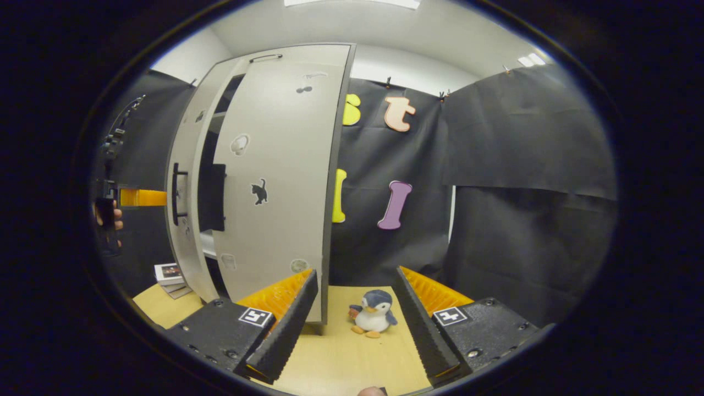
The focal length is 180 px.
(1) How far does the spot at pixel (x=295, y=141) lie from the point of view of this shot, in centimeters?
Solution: 33.5 centimeters
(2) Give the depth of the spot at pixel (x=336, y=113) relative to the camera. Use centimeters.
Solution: 34.9 centimeters
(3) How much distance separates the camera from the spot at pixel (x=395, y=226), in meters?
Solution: 0.963 meters
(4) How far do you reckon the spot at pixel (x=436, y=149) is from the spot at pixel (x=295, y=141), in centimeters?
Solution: 91.4 centimeters
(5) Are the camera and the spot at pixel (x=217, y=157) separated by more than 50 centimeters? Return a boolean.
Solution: false
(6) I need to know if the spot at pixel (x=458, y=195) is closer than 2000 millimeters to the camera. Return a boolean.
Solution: true
